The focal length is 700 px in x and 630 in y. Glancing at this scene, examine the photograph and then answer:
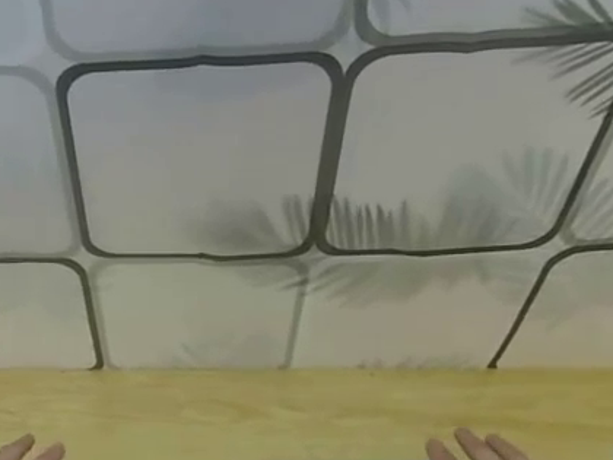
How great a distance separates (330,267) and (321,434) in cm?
17.5

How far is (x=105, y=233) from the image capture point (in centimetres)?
56.0

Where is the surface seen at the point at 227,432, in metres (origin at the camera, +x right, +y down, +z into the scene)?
(-0.070, 0.208, 0.641)

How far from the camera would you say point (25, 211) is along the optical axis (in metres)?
0.53

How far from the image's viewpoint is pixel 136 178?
1.721ft

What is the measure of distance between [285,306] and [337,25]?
280 mm

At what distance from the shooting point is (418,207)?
1.944ft

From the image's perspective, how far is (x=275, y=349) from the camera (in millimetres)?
697

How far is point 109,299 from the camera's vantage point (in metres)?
0.62

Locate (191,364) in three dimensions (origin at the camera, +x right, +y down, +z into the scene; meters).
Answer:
(-0.113, 0.150, 0.696)

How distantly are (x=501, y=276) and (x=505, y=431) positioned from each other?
6.44 inches

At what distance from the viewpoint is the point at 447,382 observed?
2.450 ft

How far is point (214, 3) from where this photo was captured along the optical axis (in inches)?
17.82

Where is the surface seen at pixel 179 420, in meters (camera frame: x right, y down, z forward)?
(-0.117, 0.200, 0.644)

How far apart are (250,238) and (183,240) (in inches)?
2.14

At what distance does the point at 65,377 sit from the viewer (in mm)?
682
